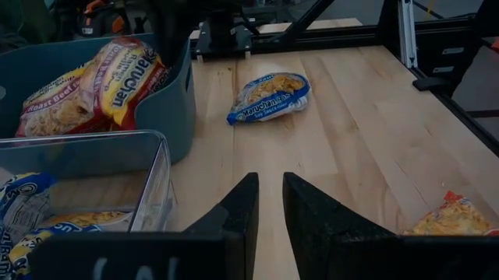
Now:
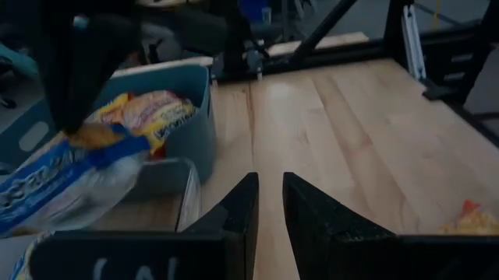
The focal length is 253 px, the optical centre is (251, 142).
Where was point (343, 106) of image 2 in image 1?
[331, 91]
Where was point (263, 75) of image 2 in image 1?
[252, 54]
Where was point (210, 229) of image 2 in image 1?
on the gripper
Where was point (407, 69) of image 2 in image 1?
[399, 57]
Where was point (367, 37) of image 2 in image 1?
[361, 23]
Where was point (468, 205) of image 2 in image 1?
[450, 196]
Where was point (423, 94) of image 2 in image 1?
[413, 83]
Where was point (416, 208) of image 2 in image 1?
[399, 198]
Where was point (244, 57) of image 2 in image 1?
[232, 33]
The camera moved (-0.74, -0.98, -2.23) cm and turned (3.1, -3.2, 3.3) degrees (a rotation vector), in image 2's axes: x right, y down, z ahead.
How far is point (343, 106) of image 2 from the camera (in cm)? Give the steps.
Match in image 1: (331, 91)
Lens distortion: small
Without the rotation = (331, 91) rotated by (-3.1, 3.2, -3.3) degrees = (343, 99)
Shift in y = 99 - 106 = -7 px, too small to triangulate
Estimated depth ~ 46.0 cm
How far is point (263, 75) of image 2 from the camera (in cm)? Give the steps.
Match in image 1: (252, 54)
Lens distortion: small
Without the rotation = (252, 54) rotated by (-3.1, 3.2, -3.3) degrees = (261, 69)
Shift in y = 69 - 75 = -6 px, too small to triangulate
Estimated depth ~ 59.7 cm
